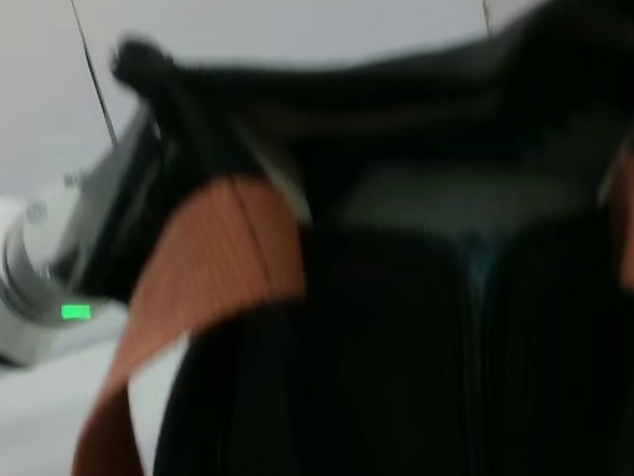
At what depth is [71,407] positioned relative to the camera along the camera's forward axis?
69.4 centimetres

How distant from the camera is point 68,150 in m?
0.823

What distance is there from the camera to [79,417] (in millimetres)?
671

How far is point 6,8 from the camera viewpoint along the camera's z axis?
0.785m

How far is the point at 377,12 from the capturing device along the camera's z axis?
89.8 cm

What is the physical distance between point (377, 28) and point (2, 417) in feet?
1.679

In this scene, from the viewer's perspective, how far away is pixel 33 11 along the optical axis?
2.601ft

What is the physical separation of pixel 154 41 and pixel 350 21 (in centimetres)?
19.5

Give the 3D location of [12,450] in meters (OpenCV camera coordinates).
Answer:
(-0.224, 0.156, 0.644)

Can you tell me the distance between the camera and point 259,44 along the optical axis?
86.4 centimetres

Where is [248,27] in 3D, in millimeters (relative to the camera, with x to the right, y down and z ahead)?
(-66, -202, 858)

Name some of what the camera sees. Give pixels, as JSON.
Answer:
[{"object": "zipper", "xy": [482, 410]}]

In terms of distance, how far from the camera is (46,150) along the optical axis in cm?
81.6

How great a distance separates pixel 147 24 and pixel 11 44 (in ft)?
0.405
